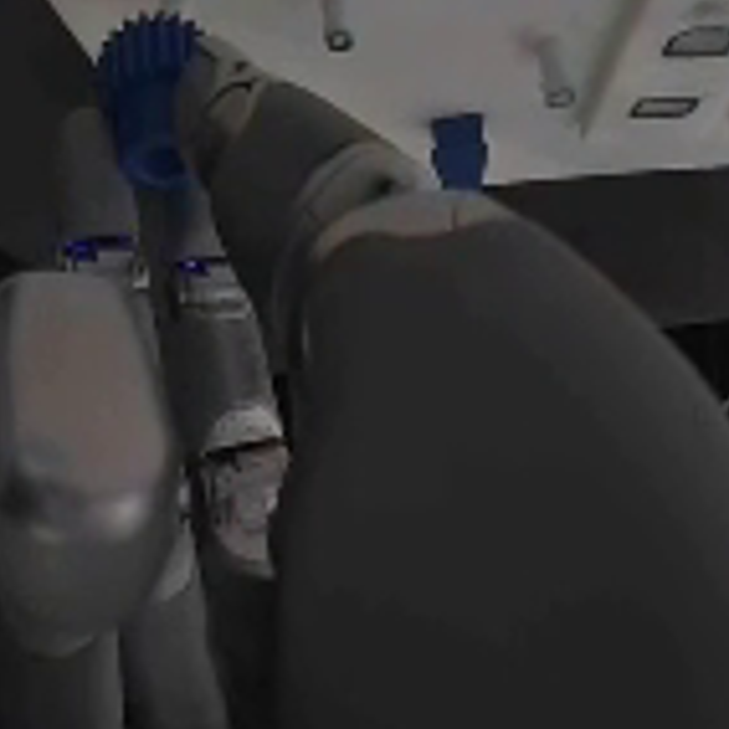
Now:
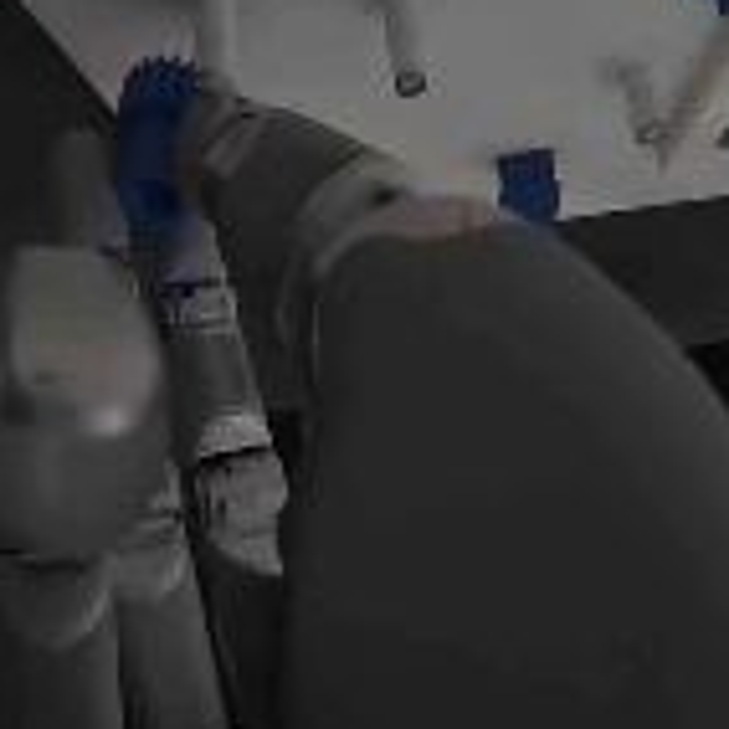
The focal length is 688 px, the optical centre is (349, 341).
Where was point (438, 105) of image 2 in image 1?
[372, 65]
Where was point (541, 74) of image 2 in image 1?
[464, 43]
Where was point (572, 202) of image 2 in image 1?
[500, 166]
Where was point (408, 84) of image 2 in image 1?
[337, 41]
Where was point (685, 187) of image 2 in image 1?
[605, 157]
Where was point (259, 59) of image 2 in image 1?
[216, 18]
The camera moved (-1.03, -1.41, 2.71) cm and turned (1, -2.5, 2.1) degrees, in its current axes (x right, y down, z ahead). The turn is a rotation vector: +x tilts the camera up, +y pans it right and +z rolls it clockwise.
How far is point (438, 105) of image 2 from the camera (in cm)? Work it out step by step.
In image 1: (372, 65)
Lens distortion: too large to triangulate
Estimated depth ≈ 18.6 cm
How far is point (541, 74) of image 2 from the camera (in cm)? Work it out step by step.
In image 1: (464, 43)
Lens distortion: too large to triangulate
Estimated depth ≈ 17.7 cm
